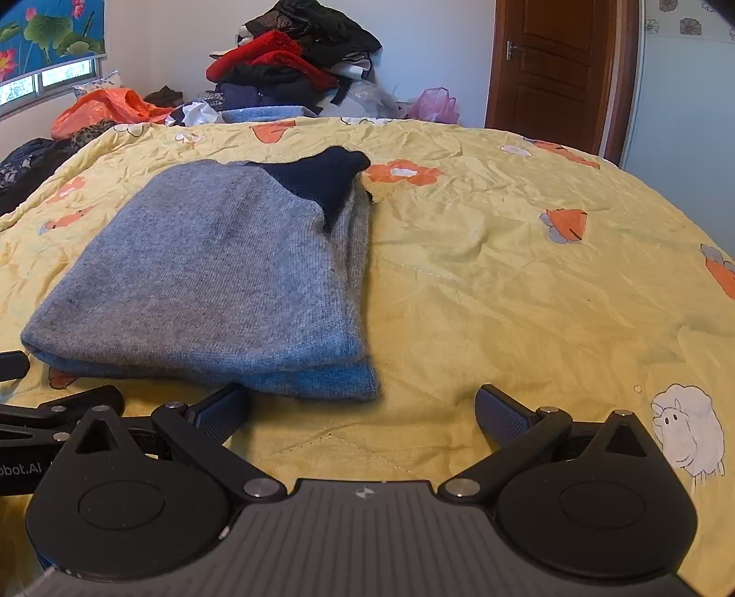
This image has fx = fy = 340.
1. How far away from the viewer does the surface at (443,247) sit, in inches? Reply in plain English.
The distance between the lens and the surface at (443,247) is 9.4 in.
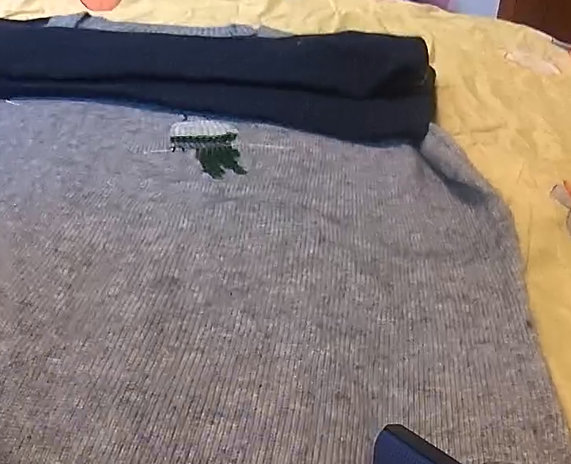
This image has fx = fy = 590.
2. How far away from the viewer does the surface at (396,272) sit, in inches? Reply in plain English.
The distance between the lens and the surface at (396,272) is 8.2 in.
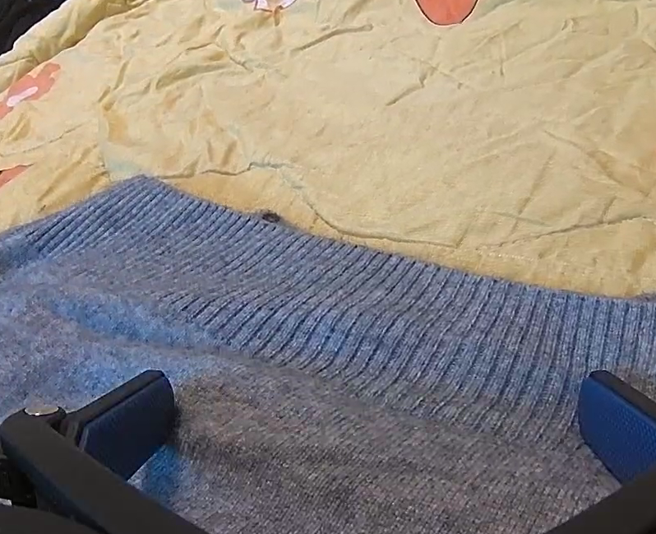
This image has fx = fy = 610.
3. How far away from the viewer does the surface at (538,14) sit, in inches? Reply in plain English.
The distance between the lens and the surface at (538,14) is 13.9 in.
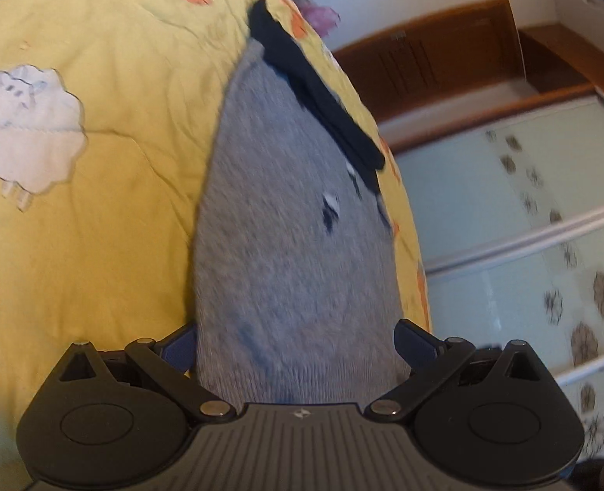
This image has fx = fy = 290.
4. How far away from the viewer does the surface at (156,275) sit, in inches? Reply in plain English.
The distance between the lens and the surface at (156,275) is 4.4 in.
